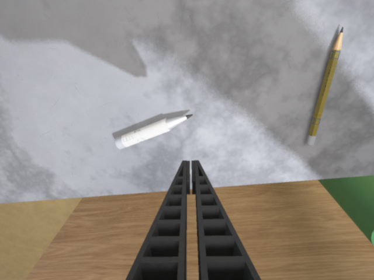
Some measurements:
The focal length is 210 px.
How far does the marker at column 149, row 131 lie from the point of view of this shot in m?
Answer:
approximately 0.231 m
What depth does the camera see the pencil at column 325, row 89 at in m?
Answer:
approximately 0.210 m
Estimate how far from the lens the spot at column 371, row 47 is. Report lengths in m.
Answer:
approximately 0.199 m
depth from camera for the spot at column 45, row 181
Report lengths in m.
Answer:
approximately 0.285 m
Report the depth difference of the spot at column 65, row 104 with respect to the spot at column 373, row 3. Report lengths in m.
Answer:
approximately 0.051 m
Looking at this photo, what's the depth of the spot at column 370, row 245 in m?
Answer:
approximately 0.417 m
So how far away from us is the spot at column 349, row 74 in this picture in m?
Answer:
approximately 0.211 m
